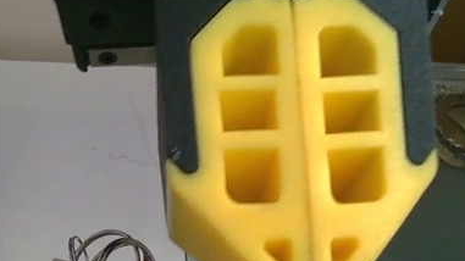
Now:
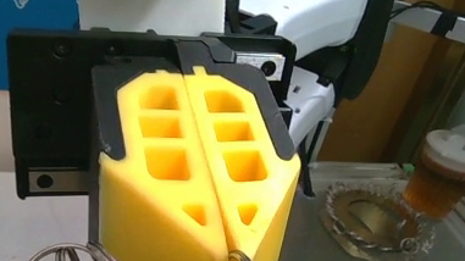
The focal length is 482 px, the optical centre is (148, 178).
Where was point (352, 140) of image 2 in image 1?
[456, 39]
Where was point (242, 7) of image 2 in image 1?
out of view
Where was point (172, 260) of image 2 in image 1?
moved
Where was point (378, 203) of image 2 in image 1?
out of view
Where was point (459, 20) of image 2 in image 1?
out of view
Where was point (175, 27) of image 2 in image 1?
out of view
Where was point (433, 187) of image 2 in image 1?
out of view
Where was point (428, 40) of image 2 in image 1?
out of view
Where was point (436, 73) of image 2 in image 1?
out of view
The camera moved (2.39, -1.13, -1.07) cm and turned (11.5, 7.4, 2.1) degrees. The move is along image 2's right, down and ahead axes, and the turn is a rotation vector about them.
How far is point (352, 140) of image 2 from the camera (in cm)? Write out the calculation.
In image 1: (456, 39)
Lens distortion: too large to triangulate
Depth ≈ 108.5 cm
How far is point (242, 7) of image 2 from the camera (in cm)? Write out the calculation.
In image 1: out of view, so can't triangulate
Depth ≈ 32.8 cm
